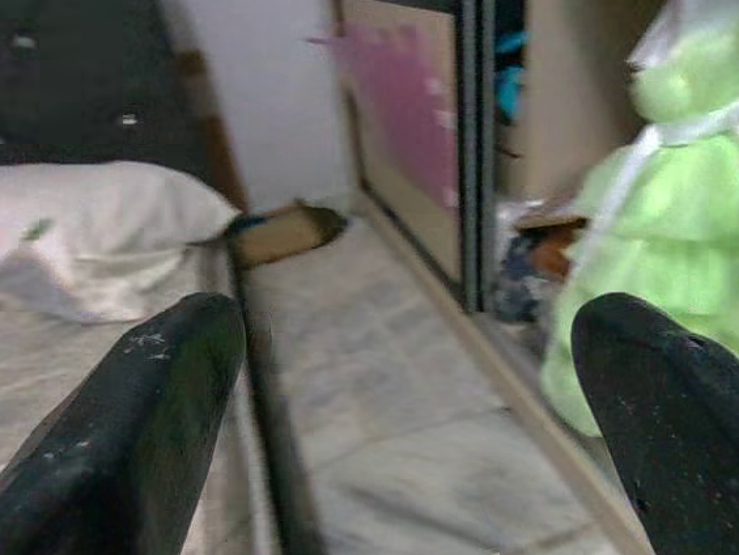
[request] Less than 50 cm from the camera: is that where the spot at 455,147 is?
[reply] no
